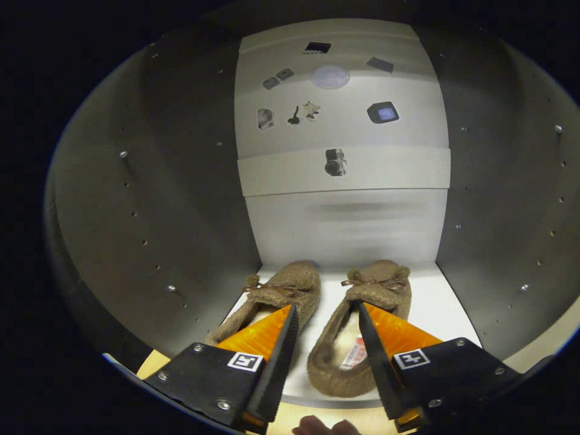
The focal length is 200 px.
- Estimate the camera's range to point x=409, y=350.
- 6.1 centimetres
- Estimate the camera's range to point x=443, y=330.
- 13.9 centimetres
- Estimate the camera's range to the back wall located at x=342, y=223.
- 29.5 centimetres
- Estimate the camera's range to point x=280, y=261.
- 35.9 centimetres
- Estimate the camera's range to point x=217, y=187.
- 26.5 centimetres
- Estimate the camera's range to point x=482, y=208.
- 14.0 centimetres
